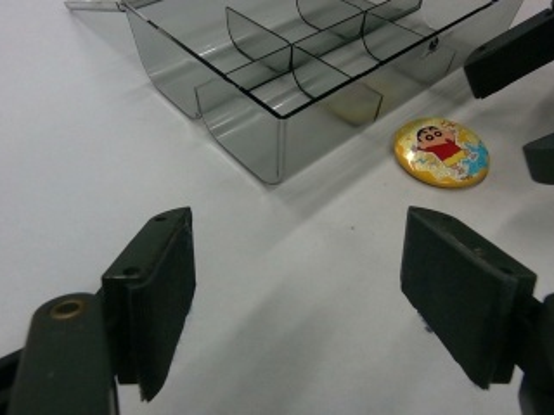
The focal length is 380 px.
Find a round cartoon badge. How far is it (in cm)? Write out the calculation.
Pixel: (442, 156)
Endpoints: (395, 153), (487, 153)
Apparent size = 487 - 395 = 92 px
Physical size ~ 4.3 cm
Depth = focal length * physical size / apparent size = 380 * 4.3 / 92 = 17.8 cm
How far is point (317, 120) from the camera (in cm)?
14.5
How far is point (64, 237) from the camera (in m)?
0.155
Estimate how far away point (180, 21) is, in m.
0.215
